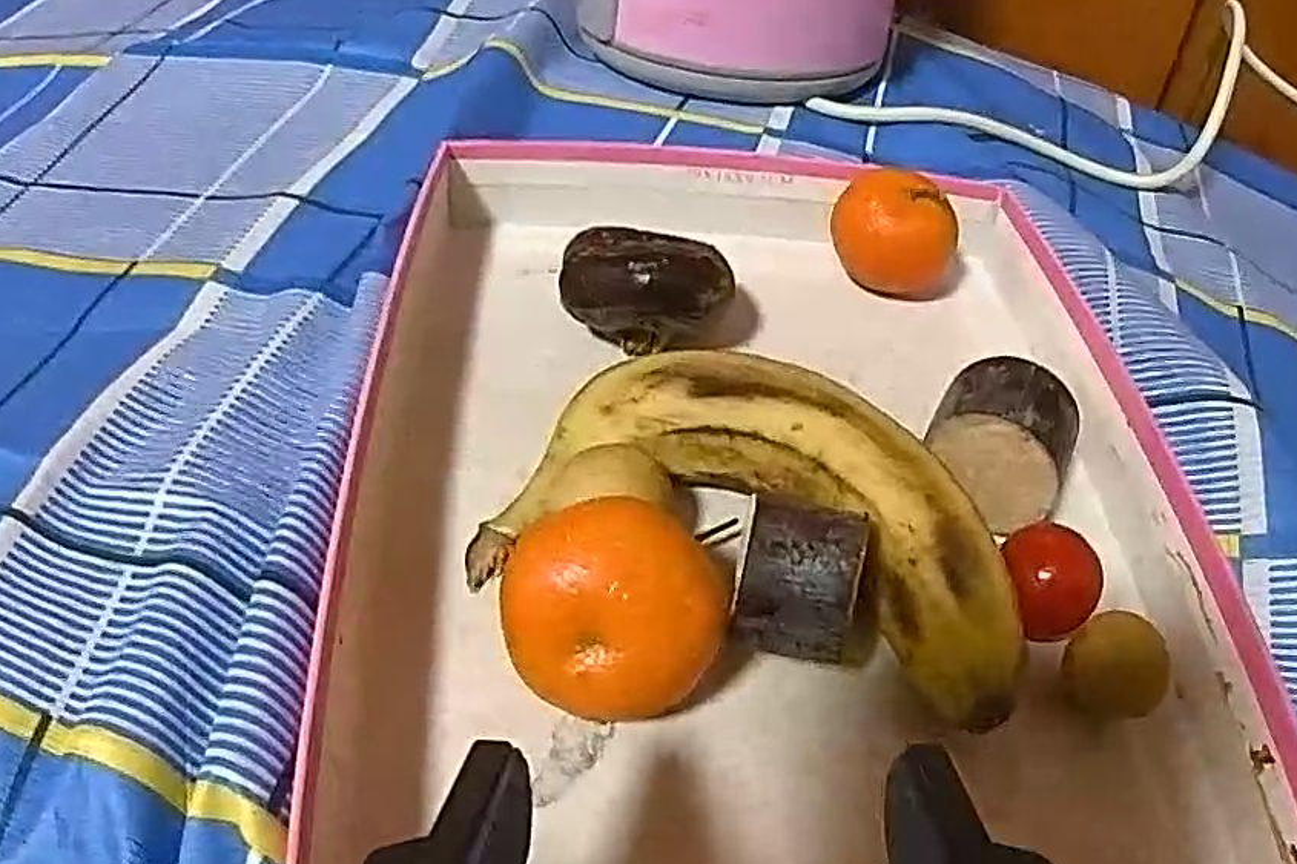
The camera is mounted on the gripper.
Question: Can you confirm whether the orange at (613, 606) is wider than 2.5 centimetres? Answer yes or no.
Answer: Yes

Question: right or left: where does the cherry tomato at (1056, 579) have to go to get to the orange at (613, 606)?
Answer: left

